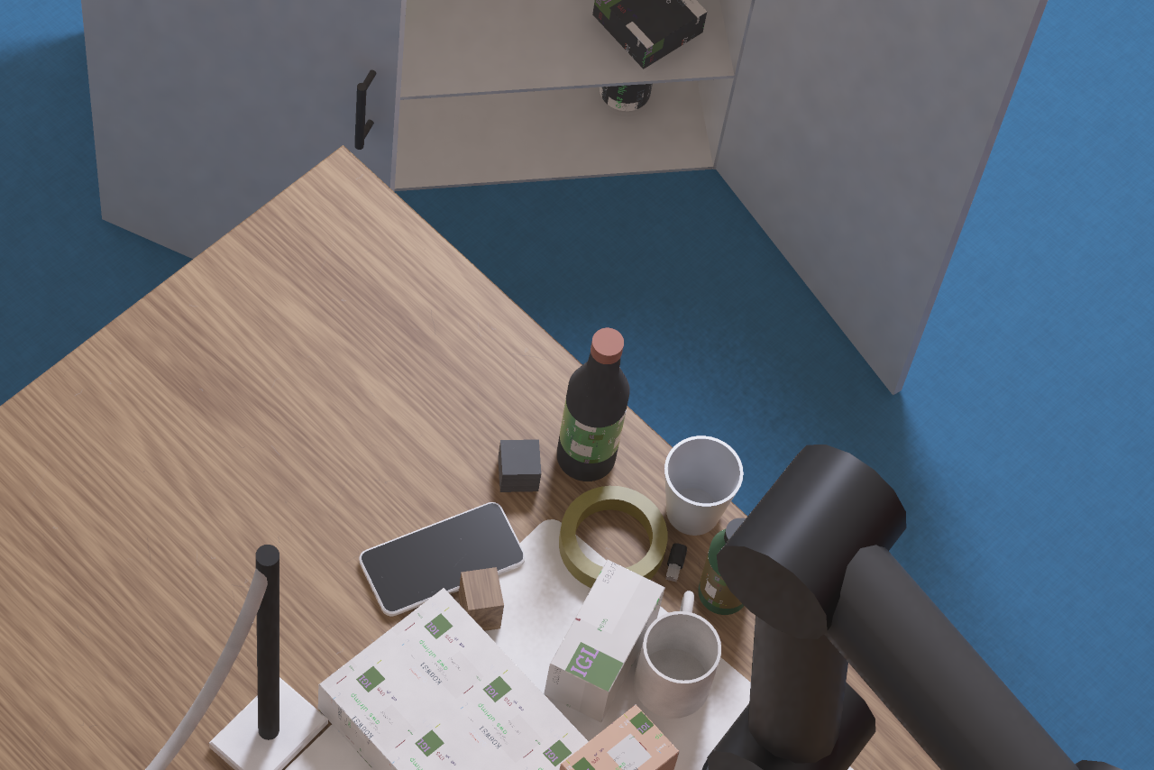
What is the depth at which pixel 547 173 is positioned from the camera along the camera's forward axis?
13.381 feet

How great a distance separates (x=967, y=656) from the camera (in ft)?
7.806

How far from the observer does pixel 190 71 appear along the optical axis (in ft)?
11.777

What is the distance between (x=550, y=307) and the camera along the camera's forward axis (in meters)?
3.986

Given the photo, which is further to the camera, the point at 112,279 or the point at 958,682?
the point at 112,279

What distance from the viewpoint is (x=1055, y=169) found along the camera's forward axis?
4.160 m

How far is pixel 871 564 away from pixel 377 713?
2.058 ft

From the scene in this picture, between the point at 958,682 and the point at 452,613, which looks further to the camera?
the point at 452,613

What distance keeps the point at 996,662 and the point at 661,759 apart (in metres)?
1.158

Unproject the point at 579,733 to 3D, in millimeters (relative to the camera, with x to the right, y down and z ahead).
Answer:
(2, 325, 2835)

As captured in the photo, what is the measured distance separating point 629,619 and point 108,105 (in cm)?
120.5

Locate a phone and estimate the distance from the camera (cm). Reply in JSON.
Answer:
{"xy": [440, 557], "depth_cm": 296.6}

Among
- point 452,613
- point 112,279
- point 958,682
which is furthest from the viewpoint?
point 112,279

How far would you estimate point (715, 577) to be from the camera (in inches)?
114.76

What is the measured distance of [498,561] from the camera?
9.742 feet

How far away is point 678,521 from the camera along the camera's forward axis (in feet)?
9.820

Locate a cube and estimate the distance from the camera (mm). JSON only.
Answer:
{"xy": [519, 465], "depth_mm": 2991}

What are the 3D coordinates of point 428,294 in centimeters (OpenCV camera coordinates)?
(-15.2, -9.3, 312.1)

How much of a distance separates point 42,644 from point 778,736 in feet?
2.411
